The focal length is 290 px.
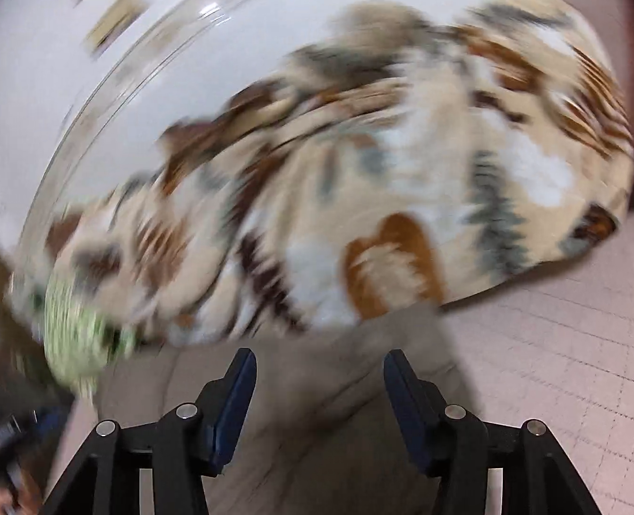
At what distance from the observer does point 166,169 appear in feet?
1.550

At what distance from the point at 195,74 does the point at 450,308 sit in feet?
1.998

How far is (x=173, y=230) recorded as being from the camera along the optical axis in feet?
1.346

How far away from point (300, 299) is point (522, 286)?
0.894ft

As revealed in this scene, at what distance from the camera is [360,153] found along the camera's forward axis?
299mm

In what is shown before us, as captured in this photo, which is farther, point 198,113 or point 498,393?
point 198,113

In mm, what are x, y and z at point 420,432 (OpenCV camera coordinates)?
(27, 46, 63)

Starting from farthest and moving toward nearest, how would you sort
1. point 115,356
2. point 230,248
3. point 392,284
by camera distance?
1. point 115,356
2. point 230,248
3. point 392,284

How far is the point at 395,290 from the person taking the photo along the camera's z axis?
28.9cm

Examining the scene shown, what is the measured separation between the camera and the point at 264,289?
0.344m

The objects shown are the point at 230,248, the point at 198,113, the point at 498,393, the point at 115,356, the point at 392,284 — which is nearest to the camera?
the point at 498,393

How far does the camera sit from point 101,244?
42.4cm

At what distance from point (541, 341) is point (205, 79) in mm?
677

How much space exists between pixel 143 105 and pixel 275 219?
479 mm

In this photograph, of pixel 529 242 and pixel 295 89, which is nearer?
pixel 529 242

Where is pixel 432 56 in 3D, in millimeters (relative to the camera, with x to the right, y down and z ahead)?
(158, -284, 312)

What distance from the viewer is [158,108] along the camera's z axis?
0.504 m

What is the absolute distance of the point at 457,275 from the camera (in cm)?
25.2

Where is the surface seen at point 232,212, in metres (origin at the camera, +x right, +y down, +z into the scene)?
(-0.102, -0.055, 0.338)

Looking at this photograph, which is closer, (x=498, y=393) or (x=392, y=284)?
(x=498, y=393)

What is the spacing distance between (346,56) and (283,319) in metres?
0.367

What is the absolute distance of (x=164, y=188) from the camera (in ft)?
1.490

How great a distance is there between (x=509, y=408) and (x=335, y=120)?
1.215 feet
